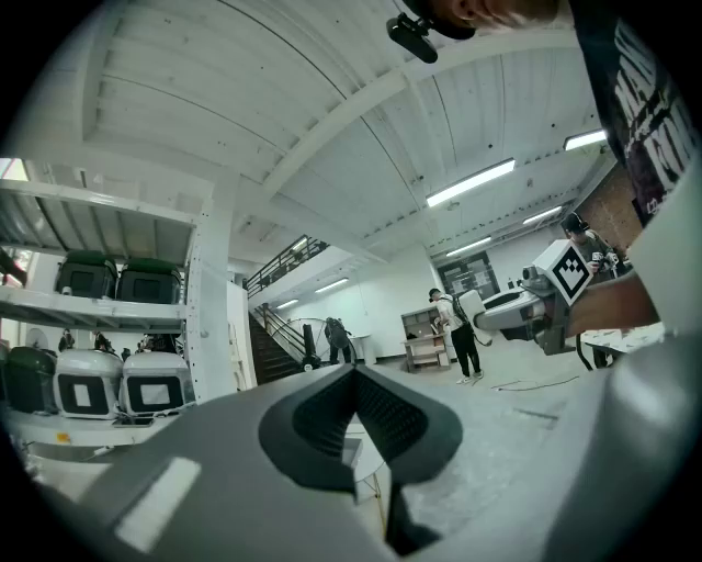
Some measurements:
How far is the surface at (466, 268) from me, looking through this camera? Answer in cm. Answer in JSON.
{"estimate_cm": 494.1}

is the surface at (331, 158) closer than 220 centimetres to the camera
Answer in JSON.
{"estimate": true}

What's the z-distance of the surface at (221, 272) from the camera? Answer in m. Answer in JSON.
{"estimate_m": 0.990}

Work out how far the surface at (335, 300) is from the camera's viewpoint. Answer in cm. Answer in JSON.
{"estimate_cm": 469.3}

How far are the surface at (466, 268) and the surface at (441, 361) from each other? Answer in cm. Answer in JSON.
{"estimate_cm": 358.7}

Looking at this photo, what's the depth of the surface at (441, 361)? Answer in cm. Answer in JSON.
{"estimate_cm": 286.1}

